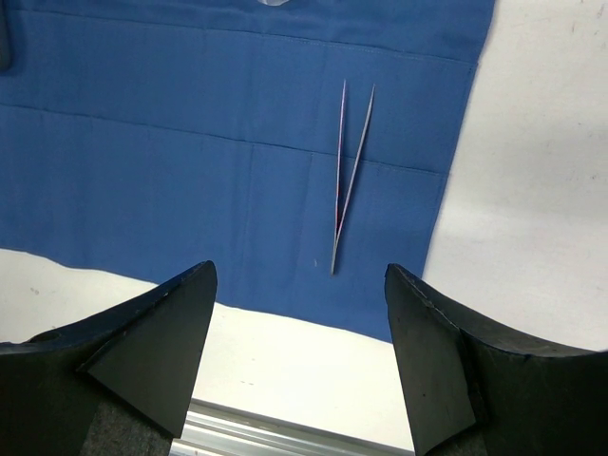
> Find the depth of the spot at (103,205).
Around 30 cm.
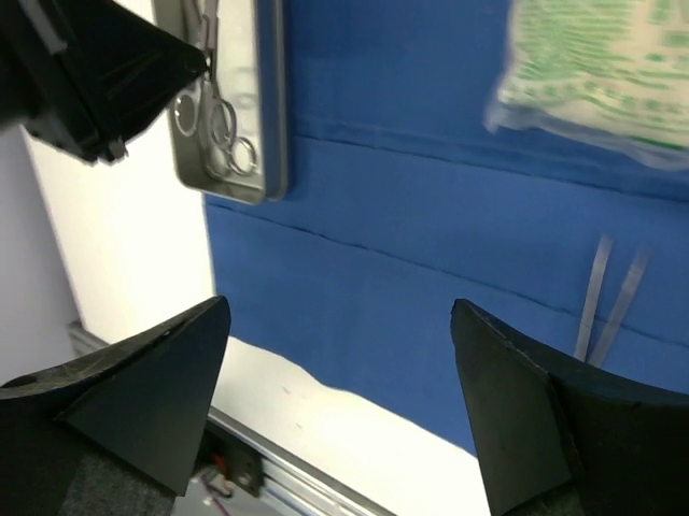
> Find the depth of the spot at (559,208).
Around 21 cm.
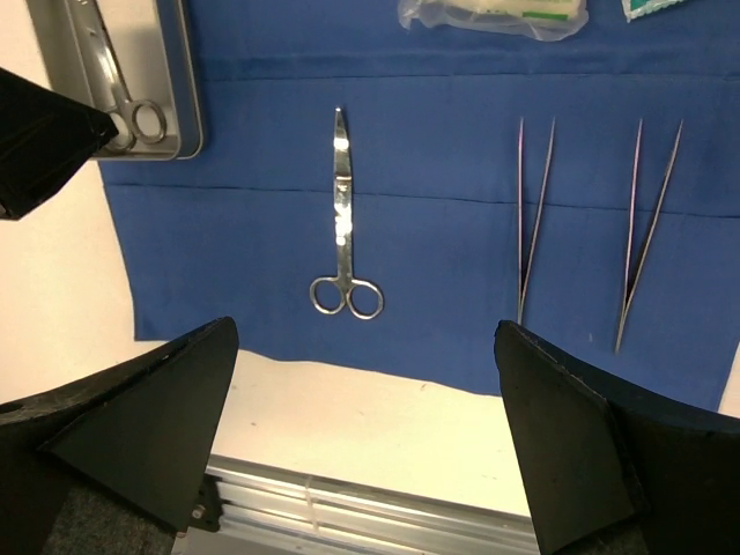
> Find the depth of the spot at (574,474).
Around 9 cm.
